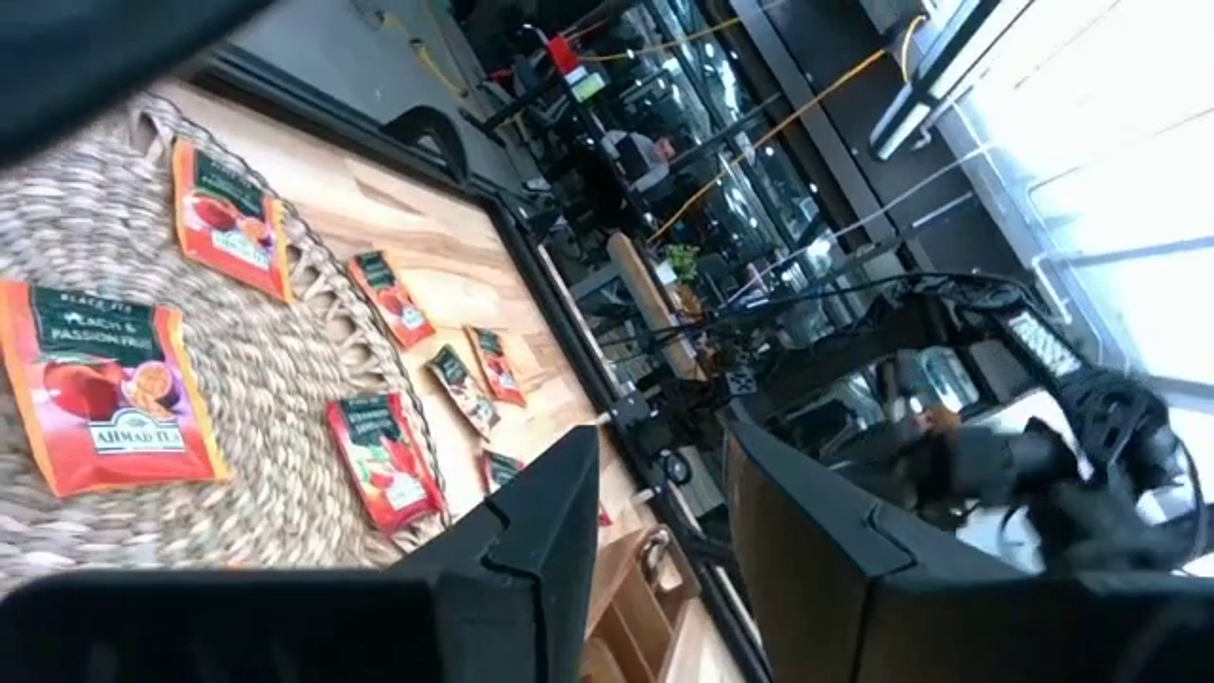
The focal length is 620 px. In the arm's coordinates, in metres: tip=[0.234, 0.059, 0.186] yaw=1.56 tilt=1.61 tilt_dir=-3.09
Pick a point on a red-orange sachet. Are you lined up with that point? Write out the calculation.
Red-orange sachet: pixel (110, 406)
Where the gripper would land, going straight down: below the image
Offset right in the image: about -0.069 m
Offset up in the image: about 0.095 m
Image right, in the arm's axes = (cos(yaw), sin(yaw)) = (cos(1.56), sin(1.56)) = (0.011, 1.000)
Image up, in the arm's axes = (-sin(yaw), cos(yaw)) = (-1.000, 0.011)
Move = offset right * image right + offset up * image up = -0.069 * (0.011, 1.000) + 0.095 * (-1.000, 0.011) = (-0.096, -0.068) m
Goal = tip + move = (0.234, 0.059) + (-0.096, -0.068) = (0.138, -0.009) m
Length of the move = sqrt((-0.096)^2 + (-0.068)^2) = 0.118 m
Lined up (within 0.02 m)? 0.118 >= 0.02, so no
